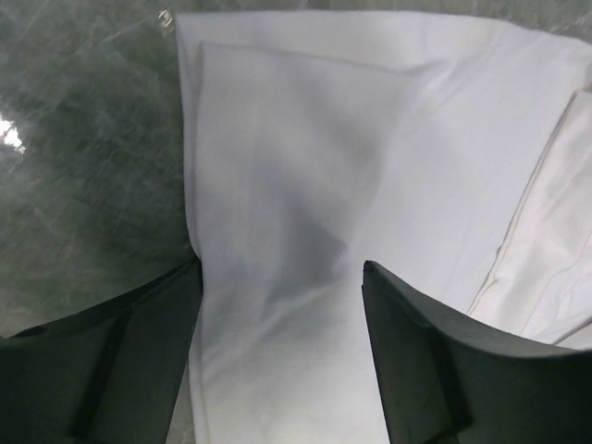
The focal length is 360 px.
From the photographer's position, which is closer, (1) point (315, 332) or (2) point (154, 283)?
(2) point (154, 283)

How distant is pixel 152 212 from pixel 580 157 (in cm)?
26.7

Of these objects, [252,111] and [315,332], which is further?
[315,332]

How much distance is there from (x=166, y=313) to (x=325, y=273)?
9.5cm

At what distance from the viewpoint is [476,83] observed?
6.82 inches

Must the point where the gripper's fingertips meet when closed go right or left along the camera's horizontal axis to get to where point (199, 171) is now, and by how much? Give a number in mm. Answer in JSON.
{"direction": "left", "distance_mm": 30}

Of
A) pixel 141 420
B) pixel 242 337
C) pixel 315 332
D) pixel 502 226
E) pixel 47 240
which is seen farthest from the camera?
pixel 502 226

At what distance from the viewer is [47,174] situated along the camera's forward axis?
11.5 centimetres

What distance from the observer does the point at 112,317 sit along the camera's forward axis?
0.084 meters

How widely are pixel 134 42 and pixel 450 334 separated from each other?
0.119 meters

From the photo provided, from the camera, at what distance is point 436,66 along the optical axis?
0.522 ft

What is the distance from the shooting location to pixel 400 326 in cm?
9.3

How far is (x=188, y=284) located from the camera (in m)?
0.128

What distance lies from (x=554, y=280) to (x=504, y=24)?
7.74 inches

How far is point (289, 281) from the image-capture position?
177mm

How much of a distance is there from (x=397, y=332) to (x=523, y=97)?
165mm

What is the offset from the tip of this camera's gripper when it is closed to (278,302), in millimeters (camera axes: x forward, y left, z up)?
(31, 2, -21)

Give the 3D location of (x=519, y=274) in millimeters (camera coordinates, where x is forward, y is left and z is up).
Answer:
(266, -167, -37)

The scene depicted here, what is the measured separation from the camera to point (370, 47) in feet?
0.468

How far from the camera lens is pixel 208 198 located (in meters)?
0.141

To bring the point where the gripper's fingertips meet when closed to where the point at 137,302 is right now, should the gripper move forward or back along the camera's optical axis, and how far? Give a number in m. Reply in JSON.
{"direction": "back", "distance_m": 0.054}

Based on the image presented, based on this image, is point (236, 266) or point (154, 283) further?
point (236, 266)

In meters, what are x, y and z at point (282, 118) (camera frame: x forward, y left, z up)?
(0.140, 0.005, 0.041)

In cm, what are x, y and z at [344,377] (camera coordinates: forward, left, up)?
(23.3, -3.2, -9.9)

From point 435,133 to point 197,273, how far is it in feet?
0.422

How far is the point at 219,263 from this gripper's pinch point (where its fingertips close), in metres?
0.028

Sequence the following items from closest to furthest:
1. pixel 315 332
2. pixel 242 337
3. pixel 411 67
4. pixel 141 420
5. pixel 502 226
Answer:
pixel 141 420
pixel 411 67
pixel 242 337
pixel 315 332
pixel 502 226
